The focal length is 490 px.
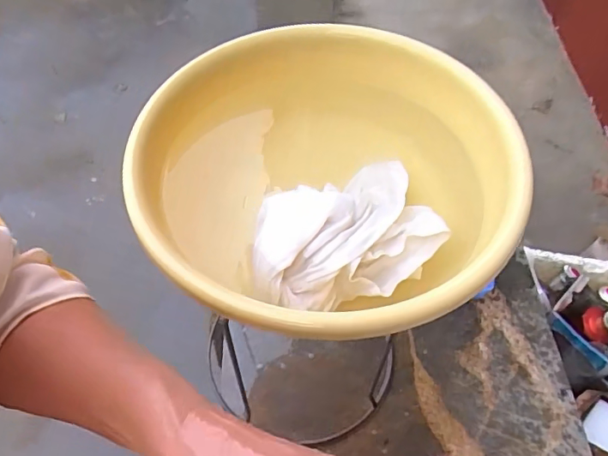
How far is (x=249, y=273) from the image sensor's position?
46.4cm

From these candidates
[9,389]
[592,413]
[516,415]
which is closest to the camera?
[9,389]

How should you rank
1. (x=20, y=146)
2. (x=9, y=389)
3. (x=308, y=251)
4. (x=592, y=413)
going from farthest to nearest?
(x=20, y=146)
(x=592, y=413)
(x=308, y=251)
(x=9, y=389)

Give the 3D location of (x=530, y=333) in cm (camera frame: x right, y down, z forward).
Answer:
(44.1, 20.6, 97.0)

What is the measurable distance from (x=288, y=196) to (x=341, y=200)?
5.6 cm

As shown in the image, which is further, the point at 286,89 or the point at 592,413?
the point at 592,413

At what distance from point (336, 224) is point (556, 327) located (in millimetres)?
818

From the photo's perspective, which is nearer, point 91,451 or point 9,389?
point 9,389

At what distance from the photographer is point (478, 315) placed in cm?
98.9

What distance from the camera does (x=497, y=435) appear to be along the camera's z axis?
2.824 ft

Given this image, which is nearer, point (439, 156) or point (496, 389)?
point (439, 156)

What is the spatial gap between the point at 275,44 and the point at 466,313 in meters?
0.676

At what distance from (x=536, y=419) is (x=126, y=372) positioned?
0.829 m

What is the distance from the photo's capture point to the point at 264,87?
61.5 cm

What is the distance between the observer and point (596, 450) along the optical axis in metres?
0.906

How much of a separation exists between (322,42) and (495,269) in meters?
0.326

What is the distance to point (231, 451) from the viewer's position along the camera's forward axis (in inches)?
9.17

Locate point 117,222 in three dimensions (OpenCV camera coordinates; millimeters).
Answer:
(-603, -18, 1583)

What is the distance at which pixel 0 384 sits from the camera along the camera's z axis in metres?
0.310

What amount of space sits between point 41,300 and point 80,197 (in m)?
1.408

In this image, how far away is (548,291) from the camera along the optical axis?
124.7 centimetres

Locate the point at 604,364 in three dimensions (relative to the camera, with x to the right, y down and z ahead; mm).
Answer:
(622, 283, 1034)

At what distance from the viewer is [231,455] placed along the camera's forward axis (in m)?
0.231
